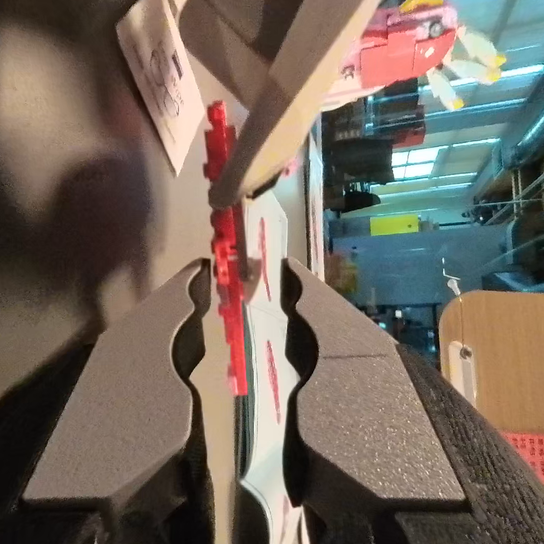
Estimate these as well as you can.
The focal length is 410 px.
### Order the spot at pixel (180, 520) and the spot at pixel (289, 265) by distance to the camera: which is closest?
the spot at pixel (289, 265)

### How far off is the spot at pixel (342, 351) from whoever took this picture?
approx. 93mm

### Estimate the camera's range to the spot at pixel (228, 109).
approx. 243mm

